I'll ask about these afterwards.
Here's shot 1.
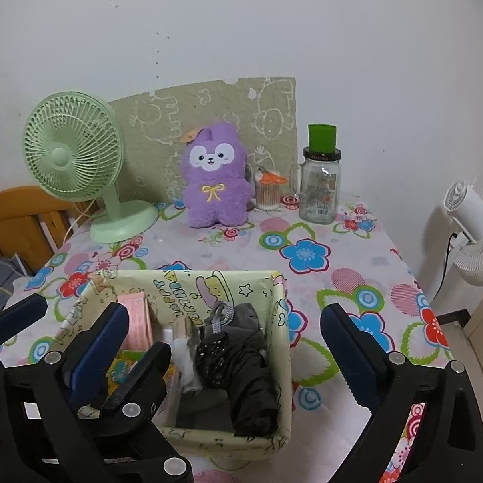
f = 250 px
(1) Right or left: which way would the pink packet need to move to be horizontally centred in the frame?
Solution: right
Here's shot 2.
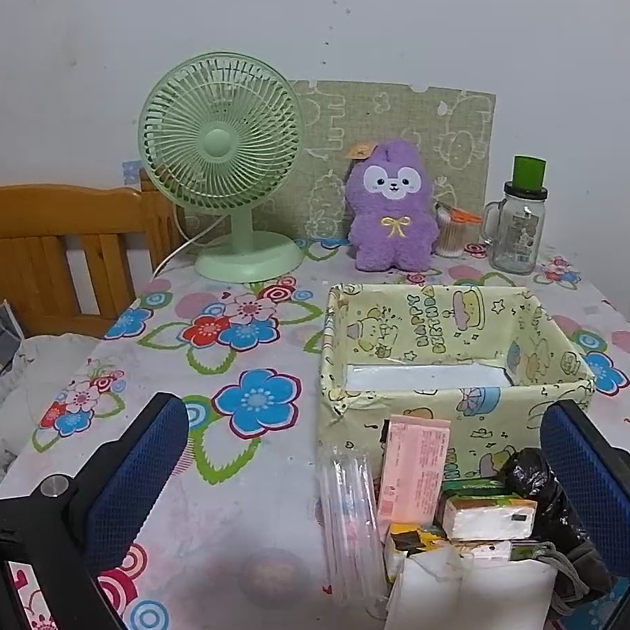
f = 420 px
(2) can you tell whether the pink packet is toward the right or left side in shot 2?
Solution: right
